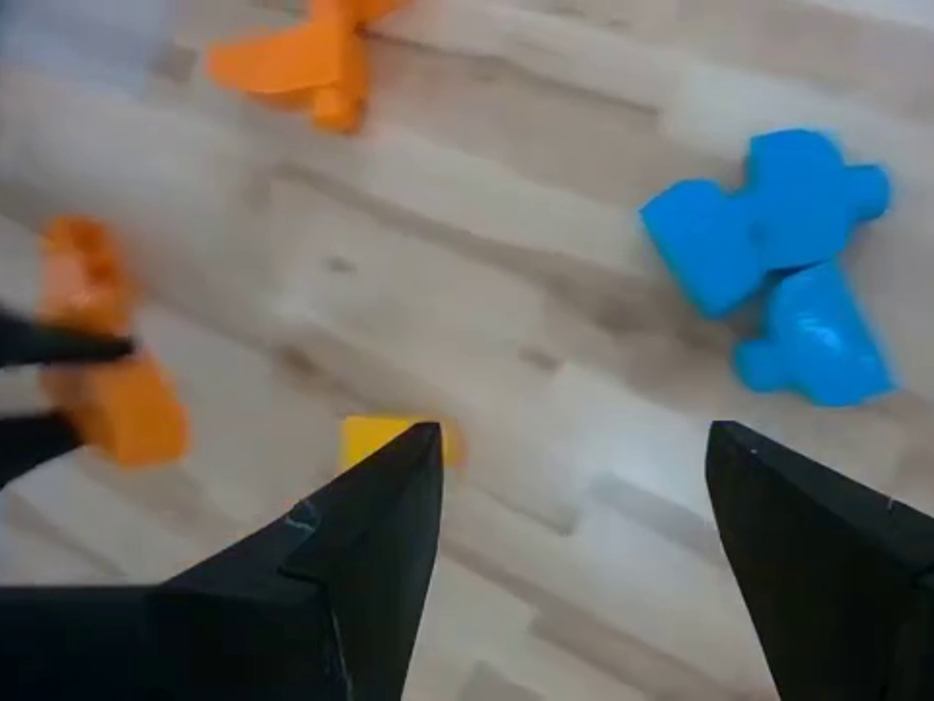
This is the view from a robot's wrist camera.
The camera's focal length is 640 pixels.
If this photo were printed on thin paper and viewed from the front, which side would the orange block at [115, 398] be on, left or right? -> left
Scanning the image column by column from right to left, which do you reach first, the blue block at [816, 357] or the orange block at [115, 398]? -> the blue block
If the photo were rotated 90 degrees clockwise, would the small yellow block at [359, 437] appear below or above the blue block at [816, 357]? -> above
